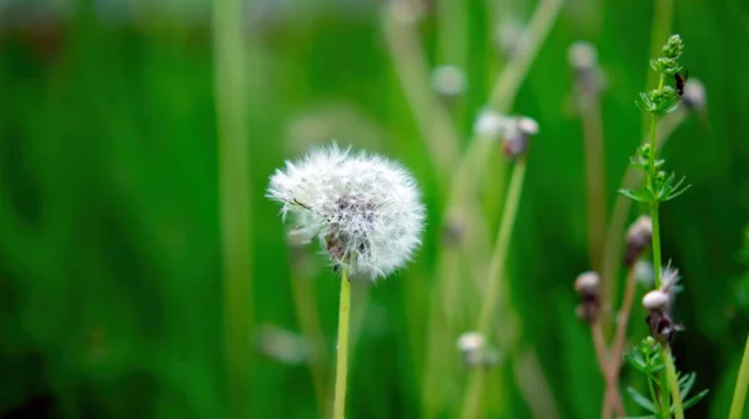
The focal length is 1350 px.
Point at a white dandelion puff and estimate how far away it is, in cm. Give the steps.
Location: (353, 207)
Endpoints: (277, 170), (418, 245)
Span in pixels = sqrt((418 - 277)^2 + (245 - 170)^2) = 160 px
True span: about 4.6 cm
Depth = focal length * true span / span in pixels = 1350 * 4.6 / 160 = 38.8 cm
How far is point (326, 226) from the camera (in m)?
0.380
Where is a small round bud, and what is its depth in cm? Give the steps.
Location: (638, 238)
Endpoints: (628, 264), (647, 216)
Span in pixels = sqrt((647 - 628)^2 + (264 - 216)^2) = 52 px
True span: about 1.6 cm
Depth = focal length * true span / span in pixels = 1350 * 1.6 / 52 = 41.5 cm
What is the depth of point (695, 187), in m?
0.599
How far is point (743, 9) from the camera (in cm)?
58.8
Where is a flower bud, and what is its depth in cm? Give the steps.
Location: (588, 296)
Endpoints: (588, 271), (589, 322)
Span in pixels = sqrt((589 - 588)^2 + (322 - 271)^2) = 51 px
True span: about 1.6 cm
Depth = focal length * true span / span in pixels = 1350 * 1.6 / 51 = 42.4 cm
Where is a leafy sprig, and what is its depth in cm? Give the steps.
Location: (657, 109)
Endpoints: (651, 203), (672, 35)
Span in pixels = sqrt((672 - 651)^2 + (203 - 35)^2) = 169 px
True span: about 4.5 cm
Depth = focal length * true span / span in pixels = 1350 * 4.5 / 169 = 35.9 cm
